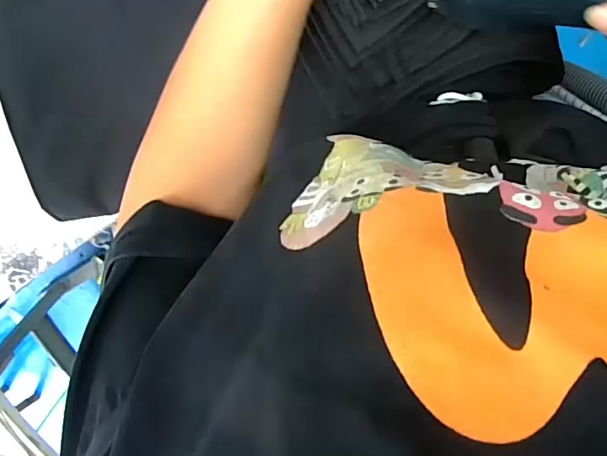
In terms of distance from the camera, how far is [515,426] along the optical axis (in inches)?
5.69

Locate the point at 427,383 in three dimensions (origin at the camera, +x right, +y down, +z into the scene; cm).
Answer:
(3.6, 4.9, 15.3)

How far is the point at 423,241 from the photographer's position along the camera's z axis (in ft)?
0.544

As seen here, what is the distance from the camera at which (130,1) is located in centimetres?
38.5

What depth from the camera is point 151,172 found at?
0.293m

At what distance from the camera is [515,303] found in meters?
0.152

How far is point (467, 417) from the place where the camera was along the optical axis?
148mm

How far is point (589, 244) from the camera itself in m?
0.158

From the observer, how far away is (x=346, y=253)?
0.178 m

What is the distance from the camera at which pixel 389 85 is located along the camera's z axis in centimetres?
34.1
